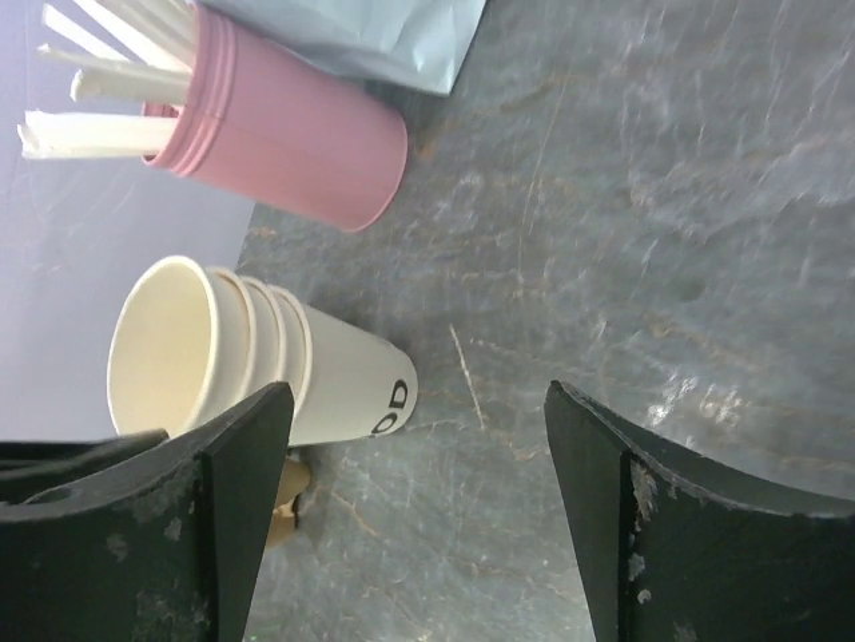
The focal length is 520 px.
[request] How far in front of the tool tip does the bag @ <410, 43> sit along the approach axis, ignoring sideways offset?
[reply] roughly 27.2 centimetres
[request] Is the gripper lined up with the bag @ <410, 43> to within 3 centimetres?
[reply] yes
